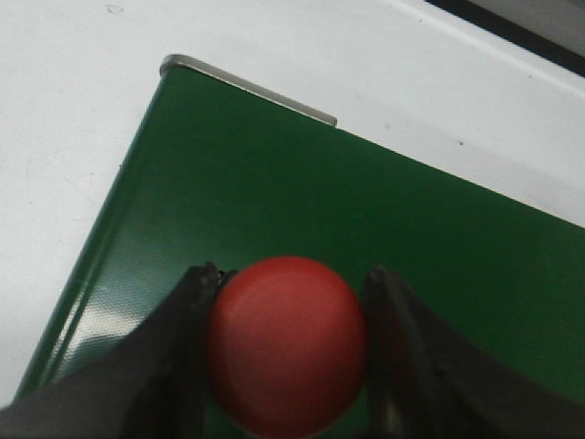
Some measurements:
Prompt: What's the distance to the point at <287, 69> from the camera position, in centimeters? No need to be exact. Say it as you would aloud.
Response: thirty centimetres

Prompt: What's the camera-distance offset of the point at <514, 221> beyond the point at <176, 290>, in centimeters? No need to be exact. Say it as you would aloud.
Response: thirteen centimetres

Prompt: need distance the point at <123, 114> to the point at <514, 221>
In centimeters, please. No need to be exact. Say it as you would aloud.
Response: twenty-one centimetres

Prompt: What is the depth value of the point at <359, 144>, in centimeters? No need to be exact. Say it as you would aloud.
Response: twenty-two centimetres

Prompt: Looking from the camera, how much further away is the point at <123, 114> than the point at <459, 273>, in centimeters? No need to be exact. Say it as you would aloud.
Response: four centimetres

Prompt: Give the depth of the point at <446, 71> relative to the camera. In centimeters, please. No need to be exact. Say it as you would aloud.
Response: thirty-four centimetres

